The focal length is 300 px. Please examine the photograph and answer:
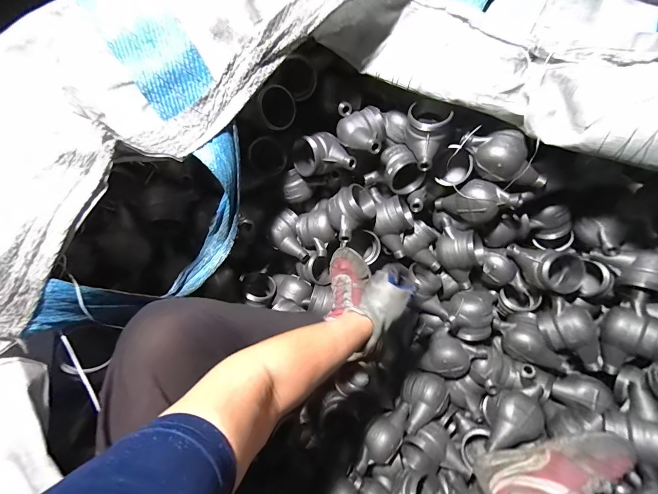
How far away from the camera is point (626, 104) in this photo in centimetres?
39.3

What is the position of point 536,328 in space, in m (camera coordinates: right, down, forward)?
(0.422, 0.165, 0.613)

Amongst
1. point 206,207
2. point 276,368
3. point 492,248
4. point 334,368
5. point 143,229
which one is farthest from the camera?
point 492,248

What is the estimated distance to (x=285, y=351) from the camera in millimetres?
325

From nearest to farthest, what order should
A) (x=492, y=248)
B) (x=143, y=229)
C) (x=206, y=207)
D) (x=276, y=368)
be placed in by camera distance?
(x=276, y=368) < (x=143, y=229) < (x=206, y=207) < (x=492, y=248)

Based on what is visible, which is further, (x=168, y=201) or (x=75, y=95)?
(x=168, y=201)

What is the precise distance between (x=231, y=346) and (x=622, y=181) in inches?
24.47

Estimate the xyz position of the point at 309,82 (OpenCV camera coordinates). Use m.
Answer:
(-0.038, -0.315, 0.582)

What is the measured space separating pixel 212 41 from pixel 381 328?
1.495 ft

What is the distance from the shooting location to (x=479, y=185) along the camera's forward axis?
0.570 m

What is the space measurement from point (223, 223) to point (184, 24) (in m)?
0.288

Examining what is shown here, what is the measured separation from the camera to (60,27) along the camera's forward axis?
37.3 centimetres

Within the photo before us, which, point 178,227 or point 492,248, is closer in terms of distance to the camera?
point 178,227

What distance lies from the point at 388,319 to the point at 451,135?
398mm

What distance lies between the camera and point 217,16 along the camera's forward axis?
39.6 centimetres

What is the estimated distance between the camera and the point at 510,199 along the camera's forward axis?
21.23 inches

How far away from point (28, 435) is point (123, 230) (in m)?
0.303

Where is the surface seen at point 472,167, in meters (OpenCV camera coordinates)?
(0.273, -0.150, 0.573)

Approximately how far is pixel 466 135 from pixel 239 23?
15.92 inches

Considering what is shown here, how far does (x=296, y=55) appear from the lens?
548mm

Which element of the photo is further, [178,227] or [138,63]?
[178,227]

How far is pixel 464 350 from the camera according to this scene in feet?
2.069

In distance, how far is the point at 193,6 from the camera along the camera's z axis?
1.277 feet
